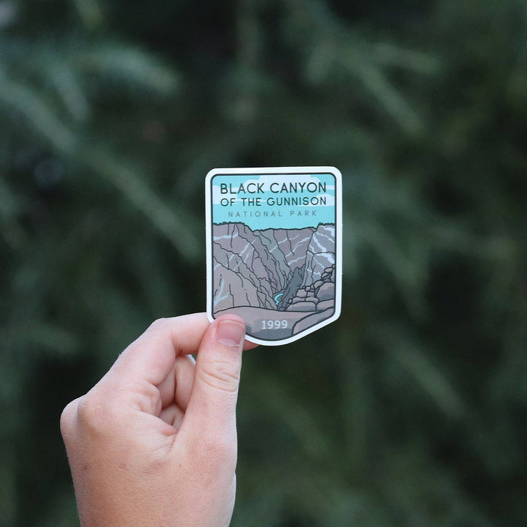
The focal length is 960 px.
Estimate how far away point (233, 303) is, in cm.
40.6
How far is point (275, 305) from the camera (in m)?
0.41
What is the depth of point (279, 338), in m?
0.41
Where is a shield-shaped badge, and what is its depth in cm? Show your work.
Location: (274, 249)
Opposite edges: (270, 168), (279, 342)
Apparent size = sqrt((279 - 270)**2 + (342 - 168)**2) = 174 px
Physical size ~ 7.4 cm
Distance from the camera = focal length * physical size / apparent size = 960 * 7.4 / 174 = 40.8 cm
